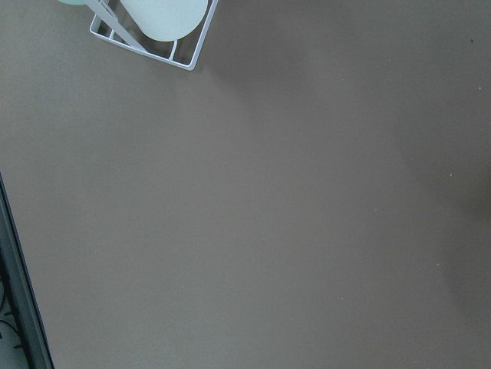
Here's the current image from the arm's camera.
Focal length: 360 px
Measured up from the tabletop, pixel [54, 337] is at 0 cm.
